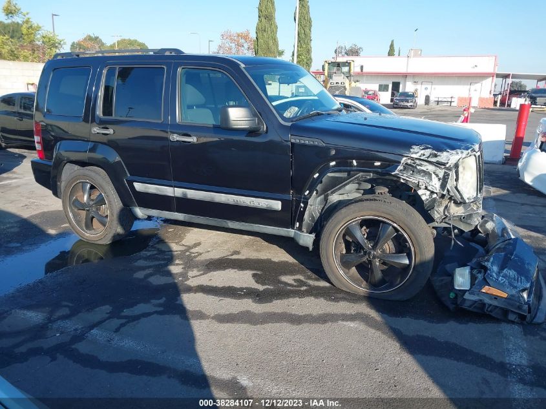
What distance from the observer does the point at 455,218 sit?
3.84 metres

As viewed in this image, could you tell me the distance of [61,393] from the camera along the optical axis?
2.61m

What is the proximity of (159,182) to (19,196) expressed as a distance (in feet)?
14.5

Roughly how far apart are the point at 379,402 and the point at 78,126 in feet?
14.1

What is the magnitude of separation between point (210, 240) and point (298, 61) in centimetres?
3802

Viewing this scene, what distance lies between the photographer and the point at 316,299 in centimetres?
373

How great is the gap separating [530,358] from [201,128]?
3.40 metres

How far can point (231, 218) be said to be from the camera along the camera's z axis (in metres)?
4.27

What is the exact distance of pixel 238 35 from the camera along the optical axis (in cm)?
4606

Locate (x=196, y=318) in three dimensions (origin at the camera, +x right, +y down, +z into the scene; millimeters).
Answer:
(-647, 965, 3443)

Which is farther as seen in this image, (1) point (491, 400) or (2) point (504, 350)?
(2) point (504, 350)

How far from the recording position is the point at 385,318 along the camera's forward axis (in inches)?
135

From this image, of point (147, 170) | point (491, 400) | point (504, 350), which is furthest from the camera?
point (147, 170)

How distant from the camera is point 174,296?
3807 millimetres

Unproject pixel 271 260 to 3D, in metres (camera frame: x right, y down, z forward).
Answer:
(-0.01, 0.63, 4.57)

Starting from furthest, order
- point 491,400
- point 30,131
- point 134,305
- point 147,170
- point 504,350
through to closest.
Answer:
point 30,131, point 147,170, point 134,305, point 504,350, point 491,400

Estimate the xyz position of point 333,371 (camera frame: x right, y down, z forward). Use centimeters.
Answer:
(42, 115, 279)

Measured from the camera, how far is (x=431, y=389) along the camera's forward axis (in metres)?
2.62

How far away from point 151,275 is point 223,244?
1.08m

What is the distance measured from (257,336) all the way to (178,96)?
256 cm

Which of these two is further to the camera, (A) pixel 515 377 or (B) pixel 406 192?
(B) pixel 406 192

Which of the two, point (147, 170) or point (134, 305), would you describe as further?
point (147, 170)

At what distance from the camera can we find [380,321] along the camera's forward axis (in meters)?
3.38
